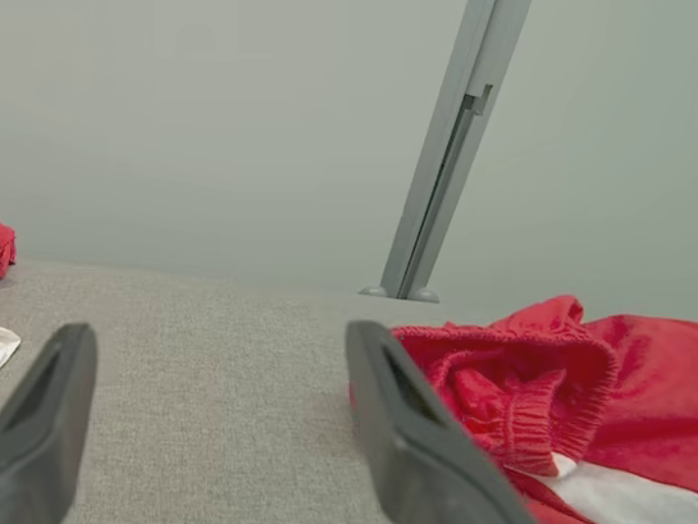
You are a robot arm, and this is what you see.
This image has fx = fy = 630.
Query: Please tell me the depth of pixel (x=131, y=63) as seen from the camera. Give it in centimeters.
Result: Approximately 64.1 centimeters.
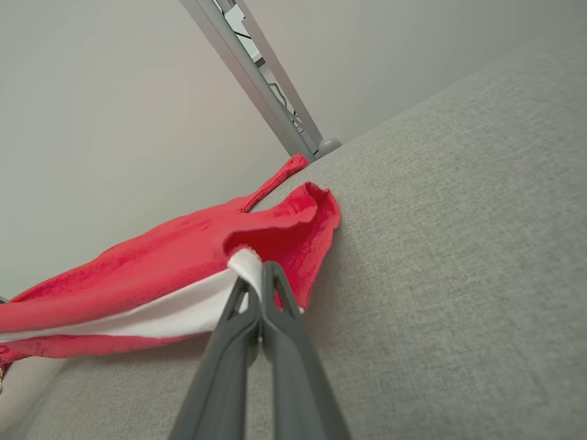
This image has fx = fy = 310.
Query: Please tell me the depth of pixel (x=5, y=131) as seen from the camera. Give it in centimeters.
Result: Approximately 52.0 centimeters.
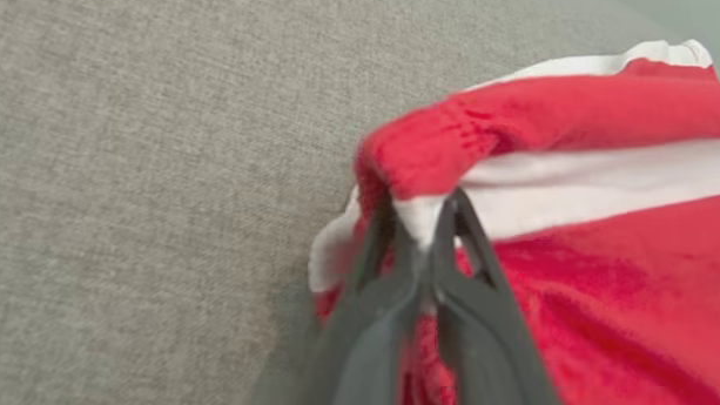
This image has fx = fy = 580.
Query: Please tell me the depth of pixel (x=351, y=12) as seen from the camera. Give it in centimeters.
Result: Approximately 19.7 centimeters.
